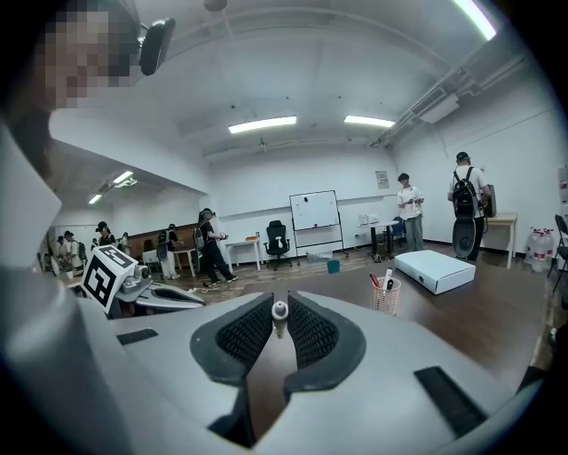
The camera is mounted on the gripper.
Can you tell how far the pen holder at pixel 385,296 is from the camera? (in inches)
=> 12.0in
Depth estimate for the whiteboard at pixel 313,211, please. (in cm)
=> 329.5cm
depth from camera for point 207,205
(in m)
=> 3.307m
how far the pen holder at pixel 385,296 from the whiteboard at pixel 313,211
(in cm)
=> 307.6cm
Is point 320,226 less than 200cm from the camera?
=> No
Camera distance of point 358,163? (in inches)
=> 134.6in
